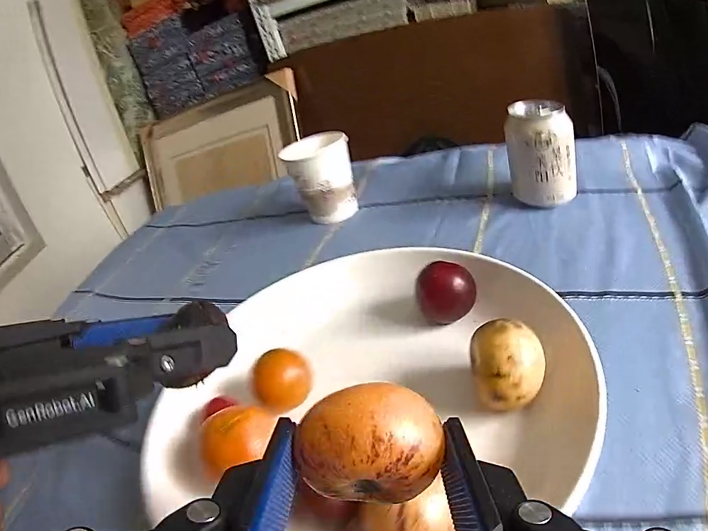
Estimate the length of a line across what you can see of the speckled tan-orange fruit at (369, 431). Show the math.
Actual span ≈ 3.2 cm
Opposite edges: (364, 501), (374, 382)
Apparent span = √((374 − 364)² + (501 − 382)²) = 119 px
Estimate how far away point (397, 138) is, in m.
1.19
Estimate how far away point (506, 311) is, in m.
0.26
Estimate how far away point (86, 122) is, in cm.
118.1
